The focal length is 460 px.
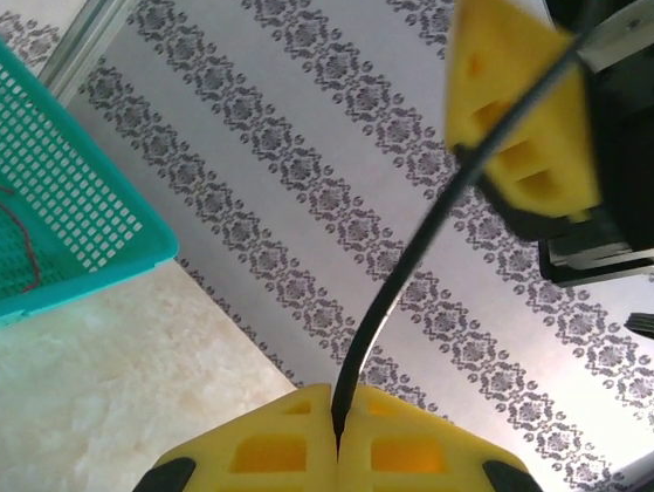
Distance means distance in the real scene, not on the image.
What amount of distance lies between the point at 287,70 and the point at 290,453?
62.1 centimetres

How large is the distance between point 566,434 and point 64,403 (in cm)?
63.7

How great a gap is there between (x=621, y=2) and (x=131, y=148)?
687mm

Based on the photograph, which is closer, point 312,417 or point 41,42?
point 312,417

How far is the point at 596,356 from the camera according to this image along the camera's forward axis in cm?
61.8

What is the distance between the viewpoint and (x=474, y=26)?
0.097 m

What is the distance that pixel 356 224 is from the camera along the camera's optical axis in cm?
65.4

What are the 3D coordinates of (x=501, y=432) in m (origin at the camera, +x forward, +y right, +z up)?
(0.671, 0.257, -0.275)

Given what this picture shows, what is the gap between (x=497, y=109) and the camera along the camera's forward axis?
4.38 inches

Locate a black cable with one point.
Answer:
(400, 275)

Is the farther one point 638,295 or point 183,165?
point 183,165

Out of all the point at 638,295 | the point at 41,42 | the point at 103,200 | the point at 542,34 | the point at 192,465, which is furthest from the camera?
the point at 41,42

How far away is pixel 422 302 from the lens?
2.152 ft

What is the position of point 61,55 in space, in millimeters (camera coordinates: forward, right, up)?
(666, -386, 277)

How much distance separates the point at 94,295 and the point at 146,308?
0.206 feet

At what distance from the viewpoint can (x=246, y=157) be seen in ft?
2.197

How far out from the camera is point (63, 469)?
1.160 ft

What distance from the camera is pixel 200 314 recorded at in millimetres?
609
